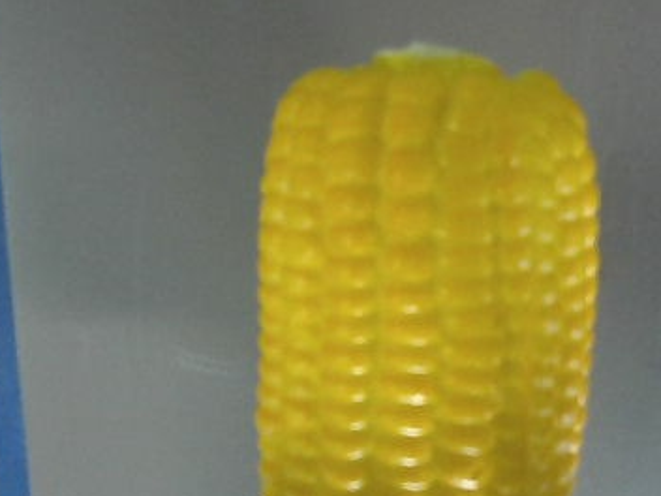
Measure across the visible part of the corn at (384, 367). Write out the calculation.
Actual span ~ 4.7 cm
Opposite edges: (260, 366), (589, 369)
Span in pixels = sqrt((589 - 260)**2 + (369 - 366)**2) = 329 px
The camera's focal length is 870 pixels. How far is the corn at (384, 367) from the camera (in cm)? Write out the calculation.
Distance from the camera = focal length * actual span / span in pixels = 870 * 4.7 / 329 = 12.4 cm
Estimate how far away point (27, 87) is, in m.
0.202
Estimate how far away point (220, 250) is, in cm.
20.8
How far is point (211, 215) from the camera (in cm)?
20.6
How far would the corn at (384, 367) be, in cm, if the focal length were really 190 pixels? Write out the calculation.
Distance from the camera = focal length * actual span / span in pixels = 190 * 4.7 / 329 = 2.7 cm
